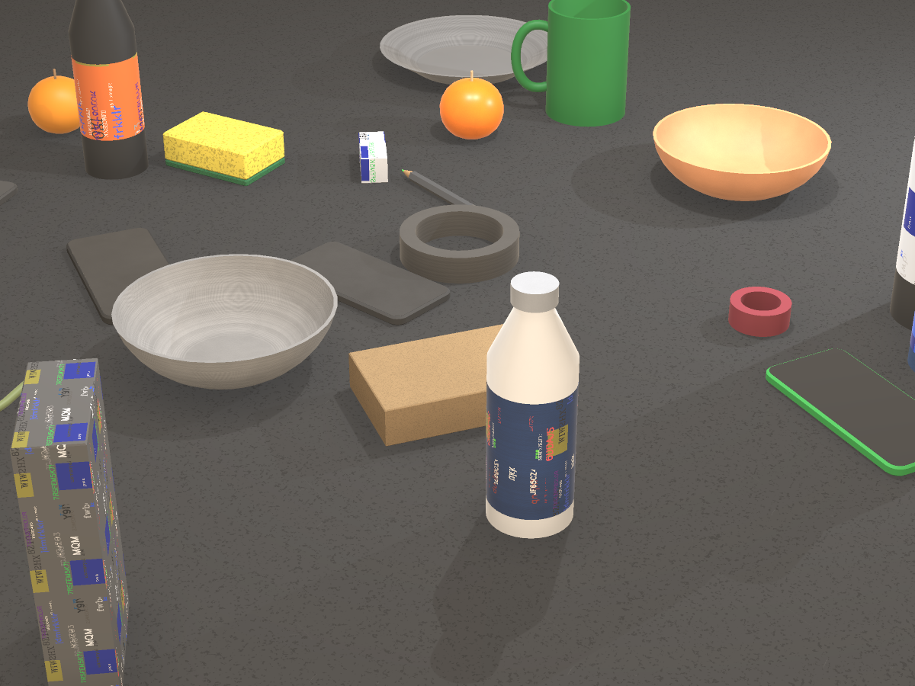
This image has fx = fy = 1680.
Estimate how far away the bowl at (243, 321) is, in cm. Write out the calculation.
Physical size ≈ 16.4 cm
Endpoints: (113, 321), (331, 321)
Size in the image = 331 − 113 = 218 px
Distance = focal length × physical size / size in the image = 1680 × 16.4 / 218 = 126.4 cm
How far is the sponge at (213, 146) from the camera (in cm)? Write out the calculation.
Physical size ≈ 11.7 cm
Endpoints: (163, 134), (284, 163)
Size in the image = √((284 − 163)² + (163 − 134)²) = 124 px
Distance = focal length × physical size / size in the image = 1680 × 11.7 / 124 = 158.5 cm
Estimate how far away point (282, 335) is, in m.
1.318
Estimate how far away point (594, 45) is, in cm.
165.3
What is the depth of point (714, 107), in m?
1.619
